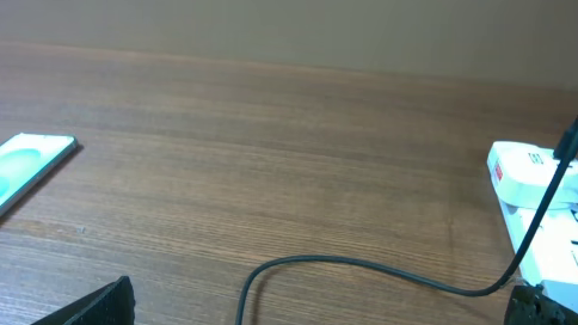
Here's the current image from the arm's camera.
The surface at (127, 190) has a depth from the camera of 36 centimetres.
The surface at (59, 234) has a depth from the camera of 32 centimetres.
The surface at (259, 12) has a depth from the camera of 57 centimetres.
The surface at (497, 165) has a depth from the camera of 31 centimetres.
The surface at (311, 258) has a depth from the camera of 29 centimetres.
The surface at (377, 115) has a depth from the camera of 47 centimetres.
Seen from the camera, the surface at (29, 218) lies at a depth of 33 centimetres.
